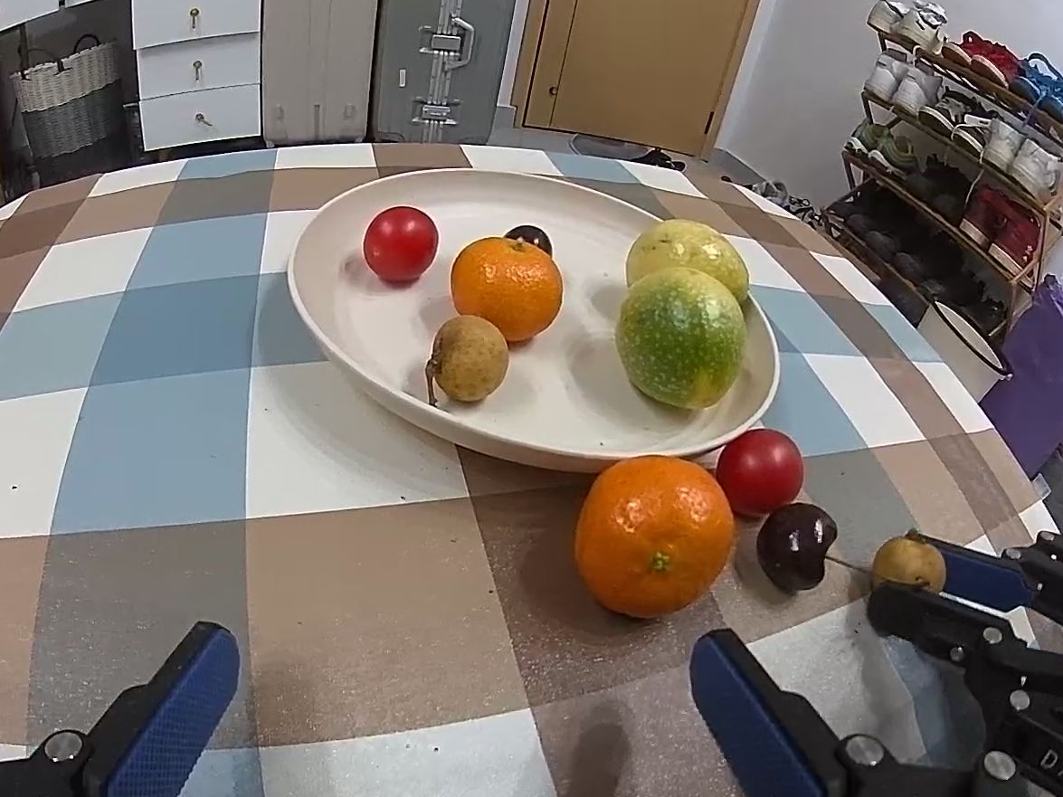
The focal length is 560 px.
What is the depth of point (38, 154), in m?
1.099
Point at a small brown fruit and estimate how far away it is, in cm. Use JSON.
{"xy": [469, 349], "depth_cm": 16.9}
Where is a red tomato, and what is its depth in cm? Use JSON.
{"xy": [399, 247], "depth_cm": 20.6}
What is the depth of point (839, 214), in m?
1.323
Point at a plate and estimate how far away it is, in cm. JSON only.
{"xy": [565, 406], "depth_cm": 19.1}
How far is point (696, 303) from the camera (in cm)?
16.6
